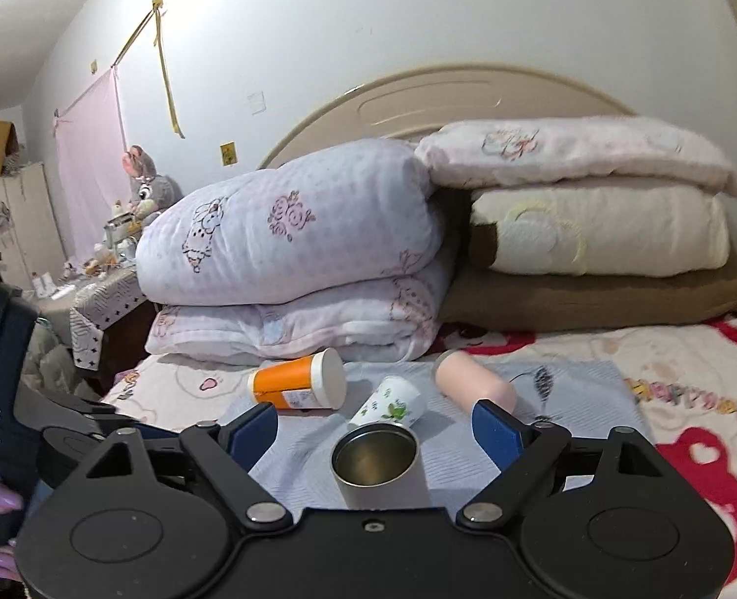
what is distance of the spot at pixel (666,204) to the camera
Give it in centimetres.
43.0 cm.
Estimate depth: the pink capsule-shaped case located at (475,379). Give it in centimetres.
It's roughly 41.0 cm from the lens.
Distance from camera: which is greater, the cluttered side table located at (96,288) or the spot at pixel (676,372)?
I'd go with the cluttered side table located at (96,288).
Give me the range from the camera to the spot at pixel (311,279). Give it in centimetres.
Its depth is about 58.1 cm.
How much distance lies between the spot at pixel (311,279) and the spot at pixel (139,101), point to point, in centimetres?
Best guess: 149.9 cm.
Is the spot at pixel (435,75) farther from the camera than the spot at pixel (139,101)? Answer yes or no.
no
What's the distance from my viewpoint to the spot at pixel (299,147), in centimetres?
Close to 105.9 cm.
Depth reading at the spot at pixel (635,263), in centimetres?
47.9 cm from the camera.
